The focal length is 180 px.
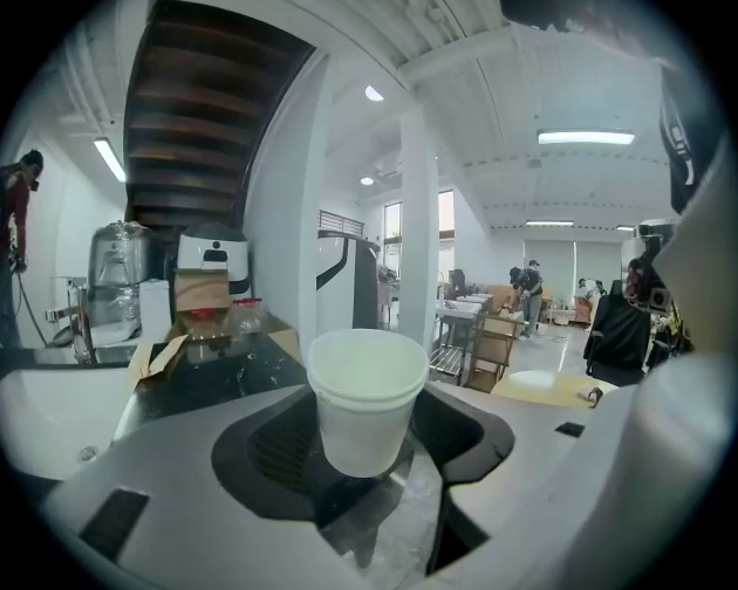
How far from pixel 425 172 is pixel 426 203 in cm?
26.3

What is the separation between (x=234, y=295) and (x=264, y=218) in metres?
0.598

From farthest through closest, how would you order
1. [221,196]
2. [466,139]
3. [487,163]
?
1. [487,163]
2. [466,139]
3. [221,196]

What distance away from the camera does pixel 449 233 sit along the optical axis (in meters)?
5.816

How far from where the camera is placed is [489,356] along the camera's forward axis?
118.0cm

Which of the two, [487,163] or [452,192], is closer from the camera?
[487,163]

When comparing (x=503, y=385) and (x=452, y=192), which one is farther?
(x=452, y=192)

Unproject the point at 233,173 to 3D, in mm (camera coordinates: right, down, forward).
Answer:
(-1351, -1211, 1314)

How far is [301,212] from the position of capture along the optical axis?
73.7 cm

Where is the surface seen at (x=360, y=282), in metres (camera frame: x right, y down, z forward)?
(-0.067, -0.094, 1.352)

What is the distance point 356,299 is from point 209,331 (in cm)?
96.1

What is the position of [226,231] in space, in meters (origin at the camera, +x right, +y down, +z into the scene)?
(-1.026, -0.460, 1.042)

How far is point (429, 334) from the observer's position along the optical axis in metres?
1.352

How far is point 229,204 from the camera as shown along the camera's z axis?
1.565 meters

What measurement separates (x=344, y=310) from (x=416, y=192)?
1.062 metres

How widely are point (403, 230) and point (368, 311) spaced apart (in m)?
0.716

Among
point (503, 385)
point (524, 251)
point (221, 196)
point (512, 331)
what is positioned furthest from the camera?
point (524, 251)

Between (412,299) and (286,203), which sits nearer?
(286,203)

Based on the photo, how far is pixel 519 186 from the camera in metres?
2.436

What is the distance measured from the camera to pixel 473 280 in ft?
17.639

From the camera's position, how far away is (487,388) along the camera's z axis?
141.2 centimetres

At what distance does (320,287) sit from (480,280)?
5.713 meters

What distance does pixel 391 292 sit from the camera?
3.015 metres
